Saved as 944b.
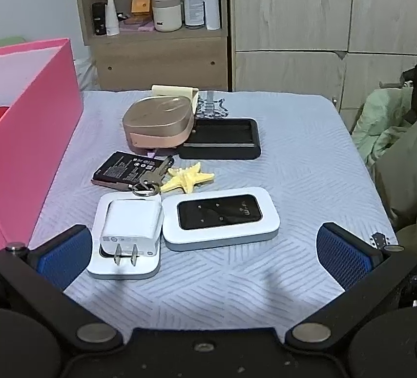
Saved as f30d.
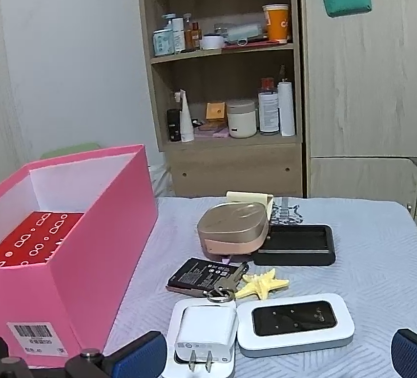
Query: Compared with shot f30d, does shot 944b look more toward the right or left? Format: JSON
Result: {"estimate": "right"}
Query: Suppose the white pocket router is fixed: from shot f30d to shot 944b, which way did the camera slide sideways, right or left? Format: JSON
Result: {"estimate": "right"}
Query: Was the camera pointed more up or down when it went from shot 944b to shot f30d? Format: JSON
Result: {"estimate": "up"}
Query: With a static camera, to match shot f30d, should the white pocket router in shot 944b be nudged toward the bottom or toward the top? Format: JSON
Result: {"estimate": "toward the bottom"}
